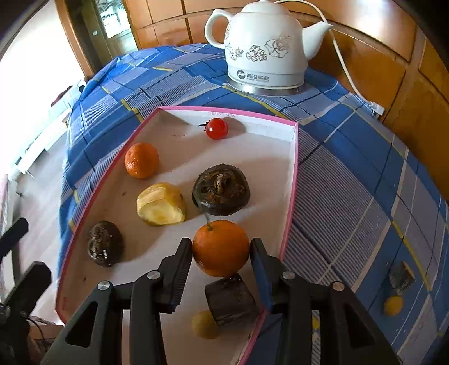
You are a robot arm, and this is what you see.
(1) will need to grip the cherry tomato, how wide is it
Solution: 2.7 cm
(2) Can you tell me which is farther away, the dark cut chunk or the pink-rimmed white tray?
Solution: the pink-rimmed white tray
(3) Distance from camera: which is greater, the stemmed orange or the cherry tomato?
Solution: the cherry tomato
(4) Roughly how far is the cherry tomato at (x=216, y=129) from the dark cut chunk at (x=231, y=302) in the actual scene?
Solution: 17.0 cm
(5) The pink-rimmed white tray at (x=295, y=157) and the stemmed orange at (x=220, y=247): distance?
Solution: 10.4 cm
